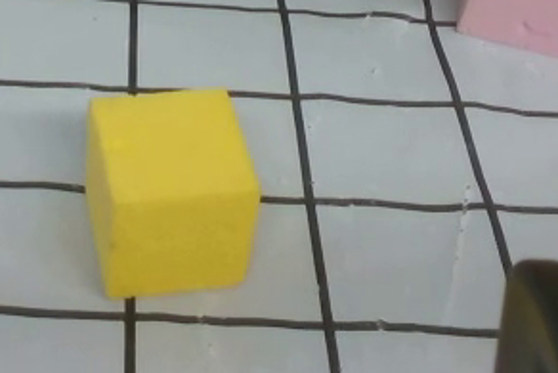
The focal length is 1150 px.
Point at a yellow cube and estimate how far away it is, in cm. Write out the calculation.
Pixel: (174, 194)
Edges: (162, 94), (183, 290)
Size in the image = √((183 - 162)² + (290 - 94)²) = 197 px
True size ≈ 4.8 cm
Depth = focal length · true size / size in the image = 1150 · 4.8 / 197 = 28.0 cm
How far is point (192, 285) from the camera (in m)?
0.284
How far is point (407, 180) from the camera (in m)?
0.319
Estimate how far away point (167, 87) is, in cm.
34.1
